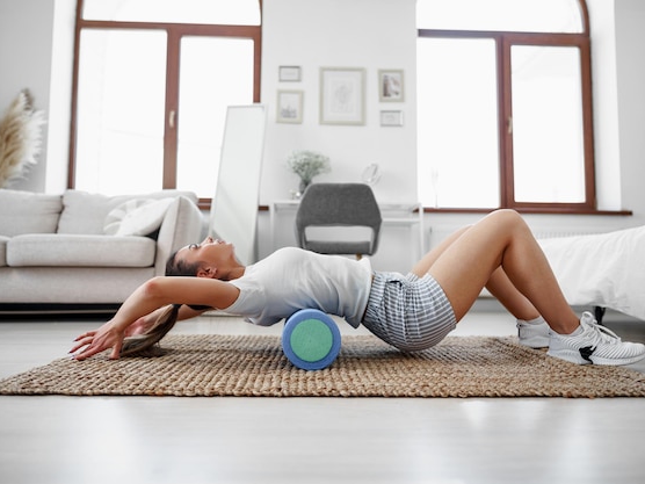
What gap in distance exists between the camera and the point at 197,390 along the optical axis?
1082 millimetres

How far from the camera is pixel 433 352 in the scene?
1661 millimetres

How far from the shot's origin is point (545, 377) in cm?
124

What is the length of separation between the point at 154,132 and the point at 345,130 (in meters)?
1.66

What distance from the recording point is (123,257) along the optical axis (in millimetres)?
2704

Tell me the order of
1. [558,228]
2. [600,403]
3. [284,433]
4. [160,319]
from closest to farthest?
1. [284,433]
2. [600,403]
3. [160,319]
4. [558,228]

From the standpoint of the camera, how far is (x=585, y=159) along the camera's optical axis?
444cm

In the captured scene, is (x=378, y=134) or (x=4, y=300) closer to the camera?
(x=4, y=300)

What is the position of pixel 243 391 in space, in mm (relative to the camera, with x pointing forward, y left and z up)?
(1083, 174, -327)

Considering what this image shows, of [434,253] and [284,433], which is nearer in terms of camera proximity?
[284,433]

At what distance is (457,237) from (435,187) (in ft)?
9.10

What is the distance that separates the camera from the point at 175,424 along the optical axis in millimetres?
878

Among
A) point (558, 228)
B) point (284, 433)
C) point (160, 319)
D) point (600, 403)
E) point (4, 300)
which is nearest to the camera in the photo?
point (284, 433)

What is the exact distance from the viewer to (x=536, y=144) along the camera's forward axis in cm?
447

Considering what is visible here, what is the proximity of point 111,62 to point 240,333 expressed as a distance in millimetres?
3274

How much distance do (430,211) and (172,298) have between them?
3.22 meters

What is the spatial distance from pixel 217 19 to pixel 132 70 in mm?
867

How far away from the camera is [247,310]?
1329mm

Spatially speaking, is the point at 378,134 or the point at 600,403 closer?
the point at 600,403

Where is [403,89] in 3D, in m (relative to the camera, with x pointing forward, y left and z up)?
(4.18, -0.68, 1.28)

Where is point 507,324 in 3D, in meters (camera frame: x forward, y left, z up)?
(2.81, -1.05, -0.47)

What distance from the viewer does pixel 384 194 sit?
4.14 meters

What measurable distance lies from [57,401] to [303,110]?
3.45m
